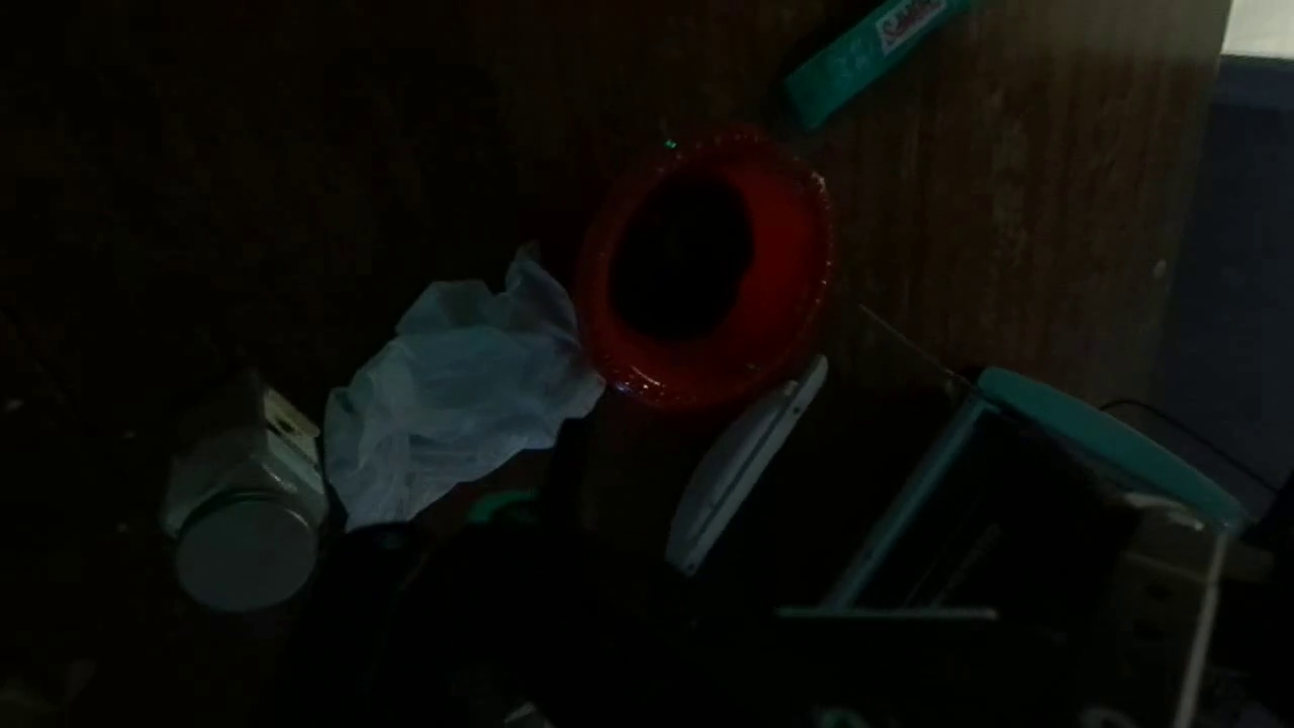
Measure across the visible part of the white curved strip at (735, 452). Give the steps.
Physical span ≈ 3.5 cm
Edges: (717, 440), (763, 471)
Span in pixels = √((763 − 717)² + (471 − 440)²) = 55 px
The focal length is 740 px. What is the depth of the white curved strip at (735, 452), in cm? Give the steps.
Depth = focal length × physical span ÷ span in pixels = 740 × 3.5 ÷ 55 = 47.1 cm
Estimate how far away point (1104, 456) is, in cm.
48.6
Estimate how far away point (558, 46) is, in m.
0.332
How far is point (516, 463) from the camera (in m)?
0.412
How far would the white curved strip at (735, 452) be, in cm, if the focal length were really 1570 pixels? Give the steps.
Depth = focal length × physical span ÷ span in pixels = 1570 × 3.5 ÷ 55 = 99.9 cm
